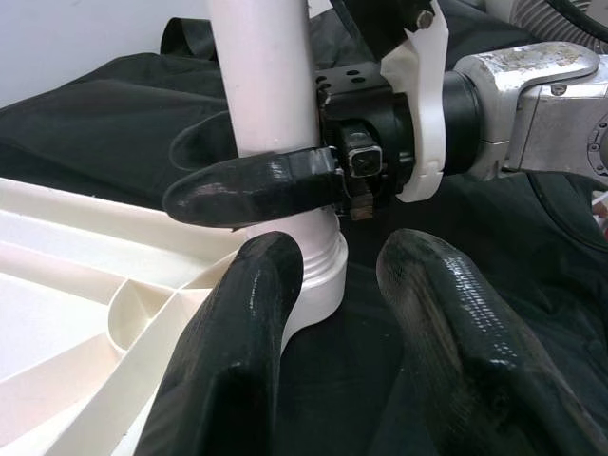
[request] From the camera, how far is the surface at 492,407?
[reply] approx. 5.6 cm
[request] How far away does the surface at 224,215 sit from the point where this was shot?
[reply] approx. 14.2 cm
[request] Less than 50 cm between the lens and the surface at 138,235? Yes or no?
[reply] yes
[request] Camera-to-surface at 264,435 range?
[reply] approx. 6.3 cm
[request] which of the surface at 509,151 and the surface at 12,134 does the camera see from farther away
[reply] the surface at 12,134
